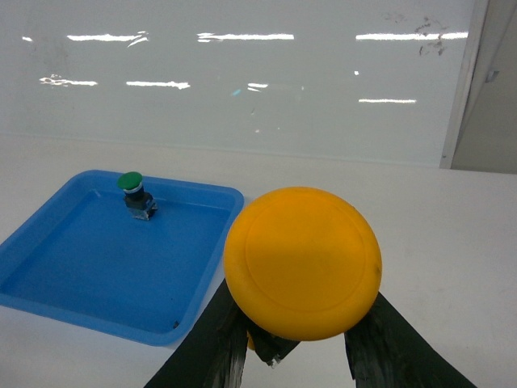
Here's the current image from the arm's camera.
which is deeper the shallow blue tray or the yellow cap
shallow blue tray

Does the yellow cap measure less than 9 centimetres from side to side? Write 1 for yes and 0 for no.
1

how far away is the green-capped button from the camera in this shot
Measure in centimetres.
47.8

